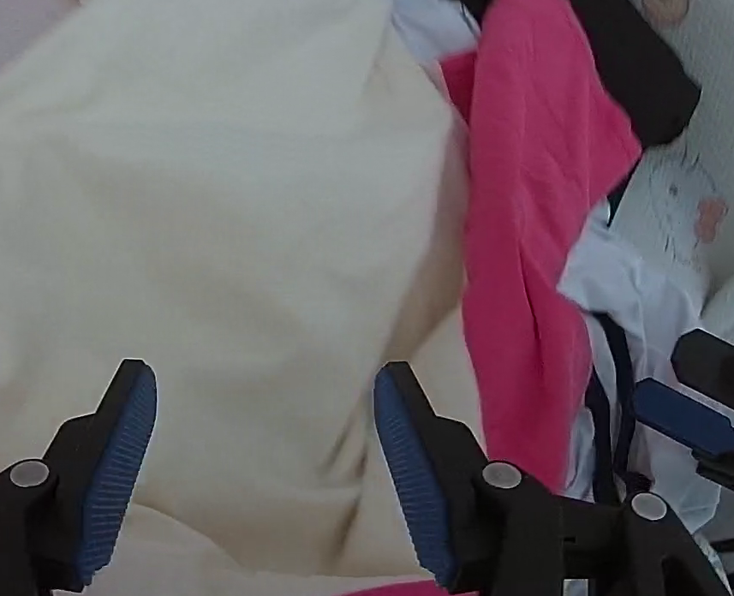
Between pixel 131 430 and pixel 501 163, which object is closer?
pixel 131 430

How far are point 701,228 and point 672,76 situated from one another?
185 millimetres

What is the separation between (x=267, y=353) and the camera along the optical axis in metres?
0.19

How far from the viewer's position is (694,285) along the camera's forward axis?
47.0cm

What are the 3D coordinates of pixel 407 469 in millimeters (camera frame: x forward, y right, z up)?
(96, 8, -32)

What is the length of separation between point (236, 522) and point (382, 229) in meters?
0.12

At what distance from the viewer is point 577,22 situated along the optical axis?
0.30m

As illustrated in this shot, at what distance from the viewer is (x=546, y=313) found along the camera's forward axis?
0.19 metres

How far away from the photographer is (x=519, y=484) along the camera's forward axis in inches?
3.18

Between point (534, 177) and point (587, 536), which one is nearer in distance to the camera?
point (587, 536)

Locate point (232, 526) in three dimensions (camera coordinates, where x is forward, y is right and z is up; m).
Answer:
(0.175, -0.045, -0.084)

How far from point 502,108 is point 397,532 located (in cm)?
18.6

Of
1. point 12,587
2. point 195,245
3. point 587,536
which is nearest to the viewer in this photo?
point 12,587

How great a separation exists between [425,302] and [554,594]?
158 mm

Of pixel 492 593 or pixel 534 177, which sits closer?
pixel 492 593

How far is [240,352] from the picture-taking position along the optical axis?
0.19 meters

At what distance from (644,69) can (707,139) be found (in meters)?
0.16

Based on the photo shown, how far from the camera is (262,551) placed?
176mm

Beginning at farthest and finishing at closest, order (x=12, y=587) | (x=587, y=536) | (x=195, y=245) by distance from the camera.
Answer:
(x=195, y=245), (x=587, y=536), (x=12, y=587)

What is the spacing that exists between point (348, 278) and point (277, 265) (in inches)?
1.09

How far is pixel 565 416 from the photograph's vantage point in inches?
7.02

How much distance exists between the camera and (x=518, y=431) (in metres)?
0.18

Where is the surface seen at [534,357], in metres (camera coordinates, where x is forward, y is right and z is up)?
(0.187, 0.062, -0.023)
